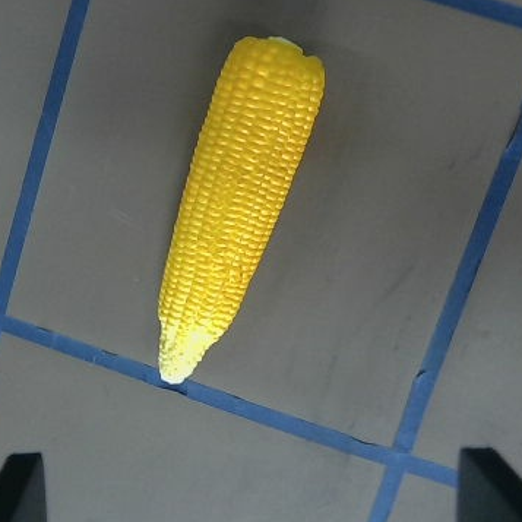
How close are the fingertips to the corn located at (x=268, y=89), distance-wise in centimeters? Tell me briefly. -> Around 19.1 cm to the corn.
